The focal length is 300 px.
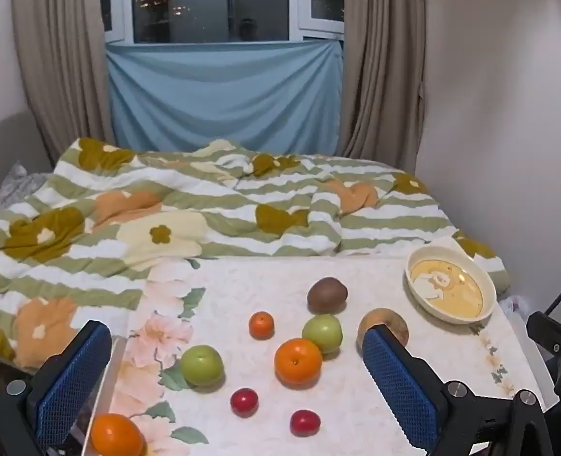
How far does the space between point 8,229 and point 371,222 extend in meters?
1.247

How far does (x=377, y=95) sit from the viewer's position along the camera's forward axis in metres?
1.403

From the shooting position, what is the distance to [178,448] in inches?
9.83

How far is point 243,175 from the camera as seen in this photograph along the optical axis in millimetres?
1246

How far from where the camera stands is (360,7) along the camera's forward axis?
1.117m

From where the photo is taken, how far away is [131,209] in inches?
35.98

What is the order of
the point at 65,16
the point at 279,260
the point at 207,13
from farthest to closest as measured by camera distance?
the point at 207,13 → the point at 65,16 → the point at 279,260

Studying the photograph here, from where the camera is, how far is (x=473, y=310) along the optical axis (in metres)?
0.440

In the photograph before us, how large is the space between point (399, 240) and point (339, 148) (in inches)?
37.17

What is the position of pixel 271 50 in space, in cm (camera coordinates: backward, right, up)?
(-138.8, -2.0, 94.4)

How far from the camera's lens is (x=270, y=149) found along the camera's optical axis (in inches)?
66.91

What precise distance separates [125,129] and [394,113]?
4.993 ft

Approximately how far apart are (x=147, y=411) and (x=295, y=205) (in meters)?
0.850

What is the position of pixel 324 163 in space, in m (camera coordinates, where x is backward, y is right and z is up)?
(-1.402, 0.217, 0.311)

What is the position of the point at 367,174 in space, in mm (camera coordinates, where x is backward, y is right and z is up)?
(-1325, 405, 246)

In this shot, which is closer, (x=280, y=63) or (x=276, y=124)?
(x=280, y=63)

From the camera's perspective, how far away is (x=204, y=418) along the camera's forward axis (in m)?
0.287

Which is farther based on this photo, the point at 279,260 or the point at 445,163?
the point at 445,163

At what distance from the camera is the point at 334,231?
0.884 meters

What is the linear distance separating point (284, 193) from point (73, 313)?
0.829 metres

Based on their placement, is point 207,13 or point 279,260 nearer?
point 279,260

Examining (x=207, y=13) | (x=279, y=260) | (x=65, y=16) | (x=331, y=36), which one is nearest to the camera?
(x=279, y=260)

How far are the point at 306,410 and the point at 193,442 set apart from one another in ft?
0.438
